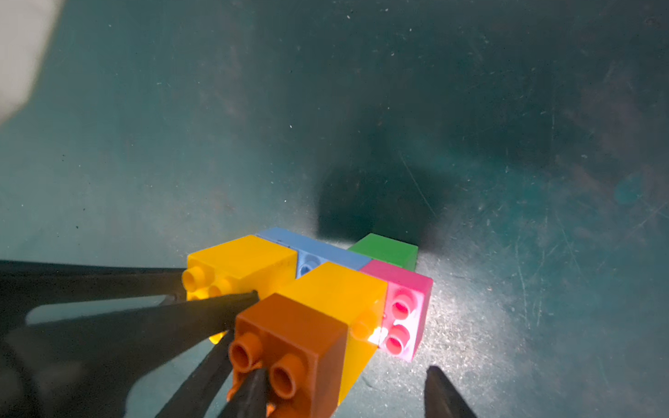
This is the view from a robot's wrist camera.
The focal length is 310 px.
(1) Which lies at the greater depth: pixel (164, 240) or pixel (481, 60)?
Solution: I think pixel (164, 240).
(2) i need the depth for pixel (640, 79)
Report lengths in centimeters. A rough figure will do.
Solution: Roughly 14 cm from the viewpoint.
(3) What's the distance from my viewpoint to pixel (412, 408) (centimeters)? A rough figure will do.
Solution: The depth is 21 cm.
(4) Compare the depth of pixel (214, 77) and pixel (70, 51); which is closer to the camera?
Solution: Pixel (214, 77) is closer.
